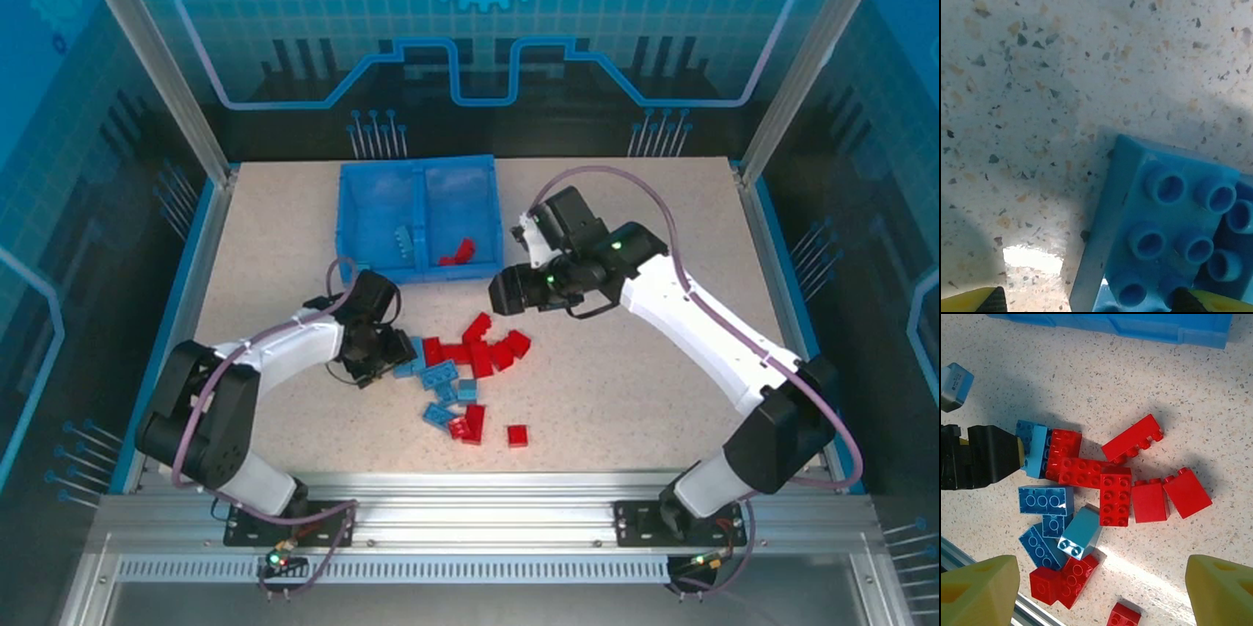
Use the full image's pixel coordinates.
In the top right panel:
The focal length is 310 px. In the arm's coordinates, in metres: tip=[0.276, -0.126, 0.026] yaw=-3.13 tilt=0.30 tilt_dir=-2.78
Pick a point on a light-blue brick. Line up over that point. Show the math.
Light-blue brick: pixel (1150, 238)
Going straight down, the gripper lands at: (1090, 303)
Gap right in the picture ~ 0.015 m
Gap up in the picture ~ 0.023 m
Picture right, in the arm's axes = (cos(yaw), sin(yaw)) = (cos(-3.13), sin(-3.13)) = (-1.000, -0.012)
Picture up, in the arm's axes = (-sin(yaw), cos(yaw)) = (0.012, -1.000)
Move = gap right * picture right + gap up * picture up = 0.015 * (-1.000, -0.012) + 0.023 * (0.012, -1.000) = (-0.015, -0.023) m
Goal = tip + move = (0.276, -0.126) + (-0.015, -0.023) = (0.261, -0.149) m
Distance to move = sqrt((-0.015)**2 + (-0.023)**2) = 0.027 m
Lined up before the move (within 0.02 m)? 0.027 >= 0.02, so no
